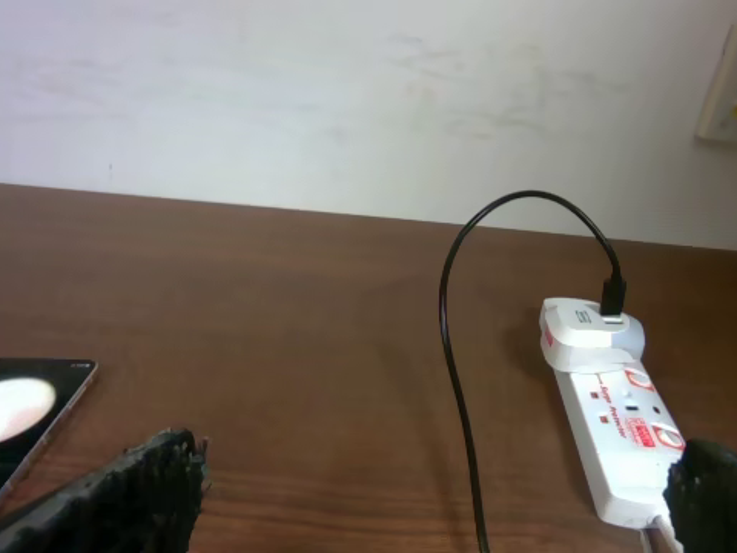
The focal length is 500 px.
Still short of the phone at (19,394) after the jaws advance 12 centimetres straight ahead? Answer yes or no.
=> Yes.
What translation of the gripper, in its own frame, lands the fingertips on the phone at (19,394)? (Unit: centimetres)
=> It's 26.5 centimetres to the left, 12.4 centimetres down and 17.5 centimetres forward in the gripper's frame.
